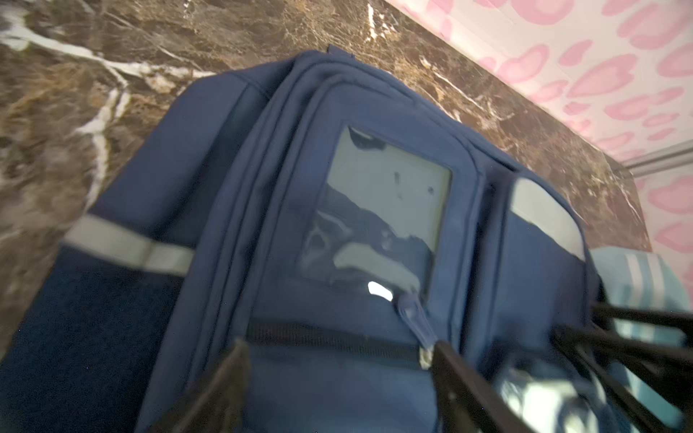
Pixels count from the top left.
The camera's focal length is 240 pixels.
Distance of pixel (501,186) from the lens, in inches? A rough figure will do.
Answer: 7 inches
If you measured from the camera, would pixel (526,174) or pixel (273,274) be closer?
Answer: pixel (273,274)
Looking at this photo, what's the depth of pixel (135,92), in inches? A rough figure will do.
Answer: 6 inches
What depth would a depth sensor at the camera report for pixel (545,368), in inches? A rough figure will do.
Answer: 6 inches
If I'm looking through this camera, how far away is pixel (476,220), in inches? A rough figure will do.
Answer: 6 inches
